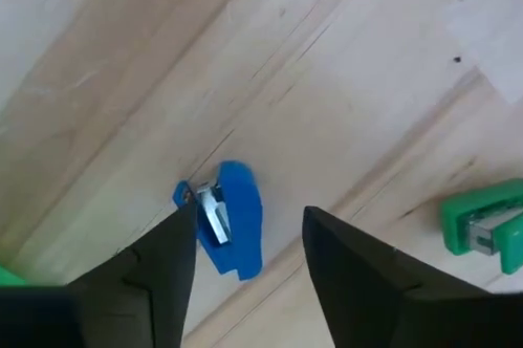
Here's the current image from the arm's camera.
Query: To separate the green stapler at (497, 227) from the small blue stapler at (229, 220) by inserting the gripper between them, on which side of the green stapler at (497, 227) does it enter in the image, left or right?
Options: right | left
Result: left
Query: Sliding the camera sideways to centre the green stapler at (497, 227), which way should it move, left or right?
Options: left | right
Result: right
